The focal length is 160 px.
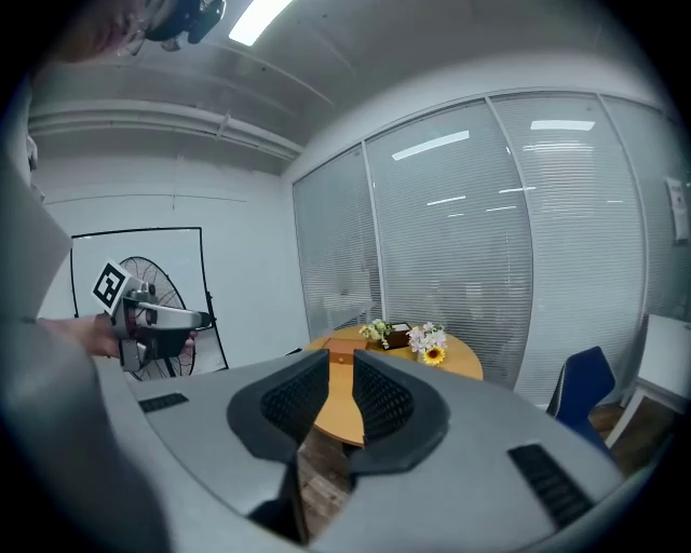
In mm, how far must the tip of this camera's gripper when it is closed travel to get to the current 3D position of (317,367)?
18

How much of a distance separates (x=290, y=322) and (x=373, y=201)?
1.76 metres

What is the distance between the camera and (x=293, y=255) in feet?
6.87

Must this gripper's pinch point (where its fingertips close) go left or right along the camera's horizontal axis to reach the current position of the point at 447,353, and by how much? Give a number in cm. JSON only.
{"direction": "right", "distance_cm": 56.7}

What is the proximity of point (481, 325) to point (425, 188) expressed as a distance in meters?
1.07

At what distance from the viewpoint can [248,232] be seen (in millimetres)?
1745

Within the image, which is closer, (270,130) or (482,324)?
(482,324)

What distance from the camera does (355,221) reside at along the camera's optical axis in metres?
1.49

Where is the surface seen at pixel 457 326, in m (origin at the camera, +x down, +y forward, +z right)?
(0.392, 1.027, 0.827)

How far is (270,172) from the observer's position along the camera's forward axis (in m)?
1.96

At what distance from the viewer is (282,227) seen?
81.60 inches

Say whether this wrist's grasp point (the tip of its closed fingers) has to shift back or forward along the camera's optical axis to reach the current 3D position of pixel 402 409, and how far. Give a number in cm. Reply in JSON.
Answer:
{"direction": "back", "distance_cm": 4.8}

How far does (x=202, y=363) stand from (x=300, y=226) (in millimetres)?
1922

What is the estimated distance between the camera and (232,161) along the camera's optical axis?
1.57 meters

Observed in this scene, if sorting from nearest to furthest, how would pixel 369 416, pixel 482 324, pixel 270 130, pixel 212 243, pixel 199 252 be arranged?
pixel 369 416 < pixel 482 324 < pixel 199 252 < pixel 212 243 < pixel 270 130

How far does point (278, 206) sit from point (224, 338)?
5.760 ft

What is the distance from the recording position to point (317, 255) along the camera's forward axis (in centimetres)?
184.3

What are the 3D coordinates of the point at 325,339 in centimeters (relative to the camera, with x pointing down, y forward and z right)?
(44.4, 104.1, -12.6)

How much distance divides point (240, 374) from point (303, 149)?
2470 mm

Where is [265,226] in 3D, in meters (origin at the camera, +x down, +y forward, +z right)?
(-0.594, 1.898, -1.000)

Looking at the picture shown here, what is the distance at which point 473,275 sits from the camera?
3.082 ft

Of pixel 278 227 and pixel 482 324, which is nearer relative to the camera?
pixel 482 324

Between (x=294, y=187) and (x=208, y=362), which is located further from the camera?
(x=294, y=187)

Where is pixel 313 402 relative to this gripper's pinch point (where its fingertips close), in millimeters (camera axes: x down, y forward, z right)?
(28, -21, -12)

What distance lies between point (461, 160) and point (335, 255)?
137.7 cm

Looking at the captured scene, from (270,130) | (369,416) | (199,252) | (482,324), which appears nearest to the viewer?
(369,416)

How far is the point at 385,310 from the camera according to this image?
137.3cm
